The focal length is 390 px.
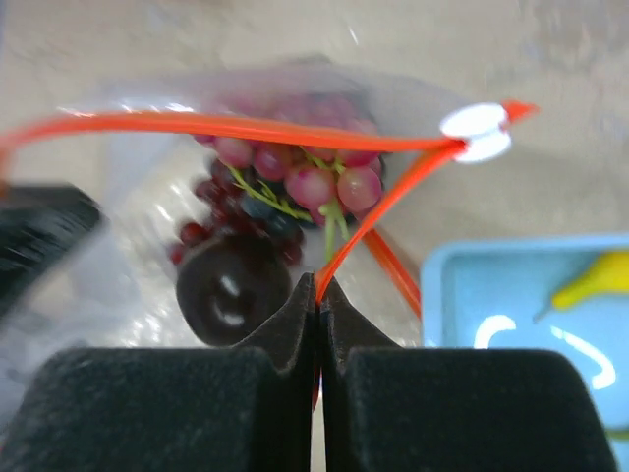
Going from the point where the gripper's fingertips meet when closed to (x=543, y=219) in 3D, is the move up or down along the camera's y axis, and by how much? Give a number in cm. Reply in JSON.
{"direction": "up", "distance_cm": 3.1}

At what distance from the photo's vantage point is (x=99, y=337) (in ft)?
1.391

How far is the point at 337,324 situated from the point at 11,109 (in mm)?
534

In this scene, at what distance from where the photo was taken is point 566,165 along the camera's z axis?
0.257 meters

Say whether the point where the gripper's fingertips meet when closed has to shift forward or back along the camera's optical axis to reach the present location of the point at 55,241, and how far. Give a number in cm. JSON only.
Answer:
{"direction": "back", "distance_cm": 4.3}

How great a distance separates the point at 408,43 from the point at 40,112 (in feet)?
1.327

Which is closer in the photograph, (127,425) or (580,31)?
(127,425)

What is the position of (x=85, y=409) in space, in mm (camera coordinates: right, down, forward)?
(-19, 14, 31)

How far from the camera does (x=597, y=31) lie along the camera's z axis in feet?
0.800

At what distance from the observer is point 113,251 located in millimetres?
406

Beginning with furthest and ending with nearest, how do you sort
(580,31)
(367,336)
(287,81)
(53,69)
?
(53,69), (287,81), (580,31), (367,336)

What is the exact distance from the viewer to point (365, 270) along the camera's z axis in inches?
12.33

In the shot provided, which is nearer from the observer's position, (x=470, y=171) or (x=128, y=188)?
(x=470, y=171)

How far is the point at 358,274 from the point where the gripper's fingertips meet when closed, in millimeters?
169

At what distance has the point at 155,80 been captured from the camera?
36.7cm

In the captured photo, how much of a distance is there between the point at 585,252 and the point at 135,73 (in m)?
0.415

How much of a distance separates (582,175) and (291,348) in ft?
0.854

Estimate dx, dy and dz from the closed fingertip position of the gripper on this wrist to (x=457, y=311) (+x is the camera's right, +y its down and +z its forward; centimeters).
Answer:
(10.3, 3.6, 13.8)

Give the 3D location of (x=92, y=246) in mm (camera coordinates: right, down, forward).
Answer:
(-248, 6, 416)

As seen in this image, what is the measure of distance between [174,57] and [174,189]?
0.122 metres

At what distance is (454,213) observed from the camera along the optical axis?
0.285m

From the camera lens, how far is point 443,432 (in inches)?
1.19

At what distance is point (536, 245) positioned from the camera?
195mm

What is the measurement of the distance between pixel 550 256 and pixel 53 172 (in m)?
0.496

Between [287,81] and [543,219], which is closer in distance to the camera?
[543,219]

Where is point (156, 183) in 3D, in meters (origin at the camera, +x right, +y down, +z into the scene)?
(-0.161, -0.057, 0.377)

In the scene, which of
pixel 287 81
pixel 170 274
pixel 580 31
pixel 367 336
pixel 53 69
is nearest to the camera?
pixel 367 336
